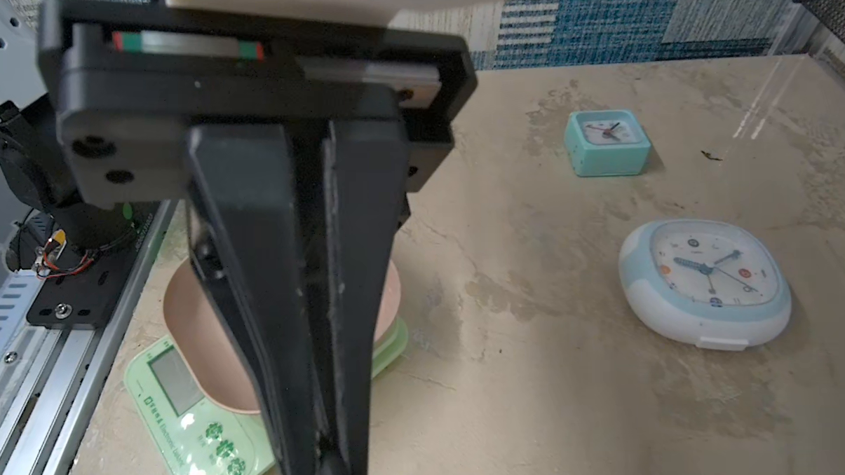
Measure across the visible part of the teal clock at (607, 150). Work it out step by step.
Actual span ≈ 6.5 cm
Opposite edges: (606, 111), (609, 175)
Span in the image = sqrt((609 - 606)^2 + (175 - 111)^2) = 64 px
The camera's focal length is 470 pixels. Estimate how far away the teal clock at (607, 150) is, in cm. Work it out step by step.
Distance from the camera = focal length * actual span / span in the image = 470 * 6.5 / 64 = 47.7 cm
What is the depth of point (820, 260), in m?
0.383
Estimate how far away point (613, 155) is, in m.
0.442
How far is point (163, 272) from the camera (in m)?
0.435
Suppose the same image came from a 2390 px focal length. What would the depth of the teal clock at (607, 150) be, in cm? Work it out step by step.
Distance from the camera = focal length * actual span / span in the image = 2390 * 6.5 / 64 = 242.7 cm
